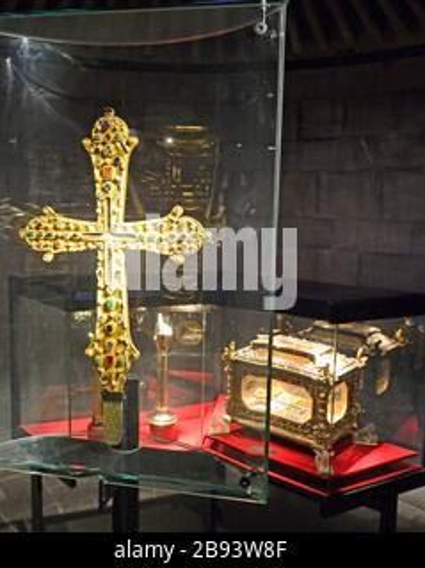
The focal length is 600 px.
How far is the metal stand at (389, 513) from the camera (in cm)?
187.3
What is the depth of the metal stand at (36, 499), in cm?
222.9
